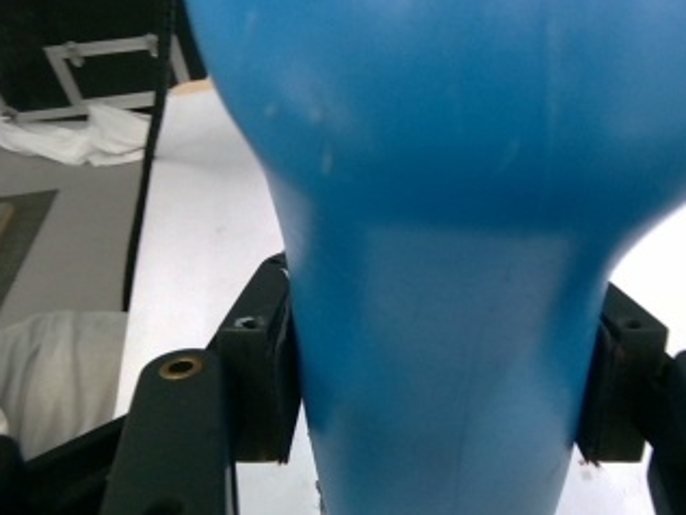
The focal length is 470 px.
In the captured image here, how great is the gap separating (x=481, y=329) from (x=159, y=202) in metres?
0.397

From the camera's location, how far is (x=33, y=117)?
72.95 inches

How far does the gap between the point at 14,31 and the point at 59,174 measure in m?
0.476

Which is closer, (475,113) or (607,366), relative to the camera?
(475,113)

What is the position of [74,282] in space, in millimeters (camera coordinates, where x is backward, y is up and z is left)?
(-1339, -68, 733)

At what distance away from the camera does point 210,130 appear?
1.632 feet

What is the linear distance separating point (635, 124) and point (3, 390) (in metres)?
0.515

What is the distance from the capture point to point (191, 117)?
0.524m

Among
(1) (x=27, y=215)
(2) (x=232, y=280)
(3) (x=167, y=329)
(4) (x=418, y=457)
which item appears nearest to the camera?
(4) (x=418, y=457)

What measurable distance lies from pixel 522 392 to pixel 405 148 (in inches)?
1.59

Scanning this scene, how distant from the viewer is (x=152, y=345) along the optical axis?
29.7cm

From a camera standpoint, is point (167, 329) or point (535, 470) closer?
point (535, 470)

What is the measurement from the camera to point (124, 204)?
158.9cm

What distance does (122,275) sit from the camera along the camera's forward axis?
4.402ft

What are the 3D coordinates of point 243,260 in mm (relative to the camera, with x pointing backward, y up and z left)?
(-345, -2, 71)

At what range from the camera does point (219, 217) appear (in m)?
0.386

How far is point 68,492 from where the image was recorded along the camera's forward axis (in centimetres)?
6.4

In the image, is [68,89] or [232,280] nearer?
[232,280]

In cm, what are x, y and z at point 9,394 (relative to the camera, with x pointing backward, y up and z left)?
(-42.2, -11.8, 28.5)

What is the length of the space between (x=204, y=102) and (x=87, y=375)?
313 millimetres

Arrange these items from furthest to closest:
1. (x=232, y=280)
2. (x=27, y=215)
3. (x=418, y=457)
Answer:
(x=27, y=215), (x=232, y=280), (x=418, y=457)

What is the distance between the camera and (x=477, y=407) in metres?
0.064

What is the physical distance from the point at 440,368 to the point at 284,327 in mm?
28
